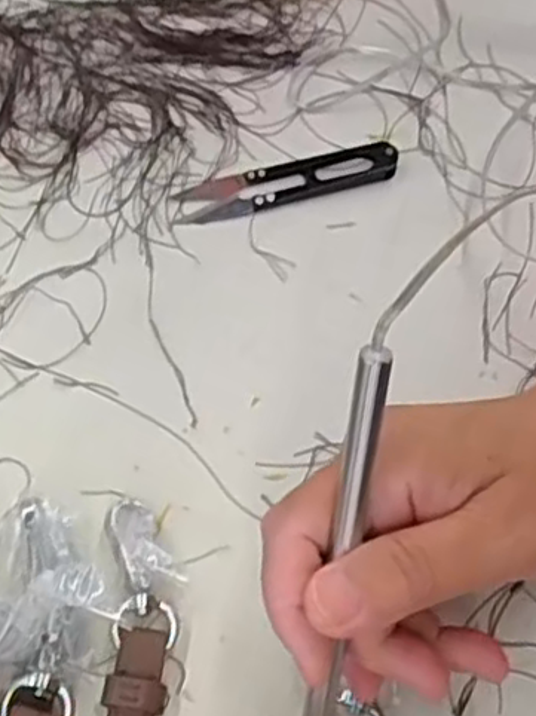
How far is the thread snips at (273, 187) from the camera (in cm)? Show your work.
Edges: (179, 203), (399, 153)
True size ≈ 10.2 cm
Apparent size = √((399 − 179)² + (203 − 153)²) = 226 px
Focal length ≈ 890 px
Distance from the camera = focal length × true size / apparent size = 890 × 10.2 / 226 = 40.2 cm
